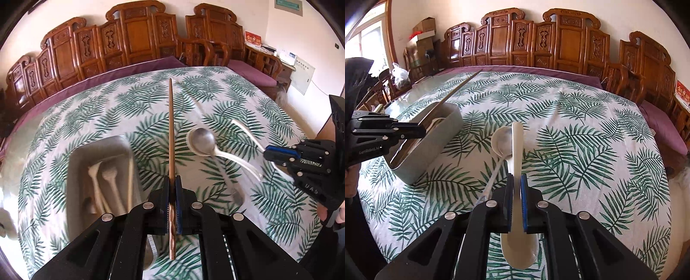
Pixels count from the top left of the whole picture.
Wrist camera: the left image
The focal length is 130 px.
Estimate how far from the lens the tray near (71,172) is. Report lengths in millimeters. That's 176 mm.
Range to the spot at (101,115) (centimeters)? 33.6 cm, roughly.
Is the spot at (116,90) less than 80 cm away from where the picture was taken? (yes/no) Yes.
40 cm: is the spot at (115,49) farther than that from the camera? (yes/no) Yes.
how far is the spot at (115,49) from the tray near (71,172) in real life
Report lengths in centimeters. They're about 112.3 cm apart.
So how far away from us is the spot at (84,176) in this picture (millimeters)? It's roughly 214 mm from the lens.
